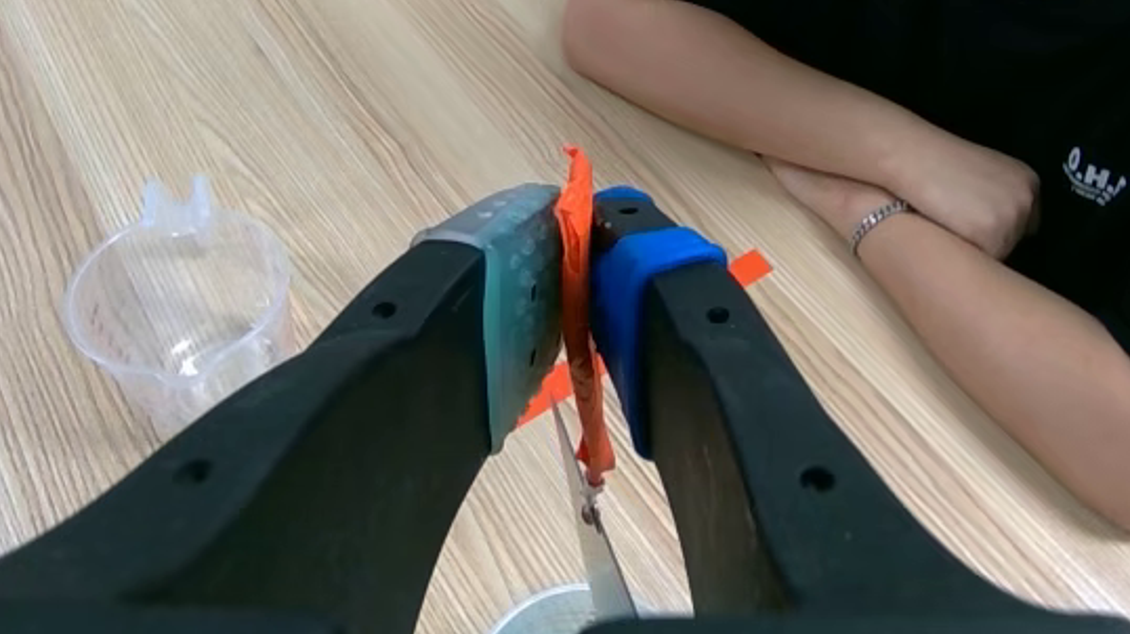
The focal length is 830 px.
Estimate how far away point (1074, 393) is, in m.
0.46
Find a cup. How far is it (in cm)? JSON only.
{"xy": [177, 305], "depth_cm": 43.3}
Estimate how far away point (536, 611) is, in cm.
32.1
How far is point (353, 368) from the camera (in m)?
0.08
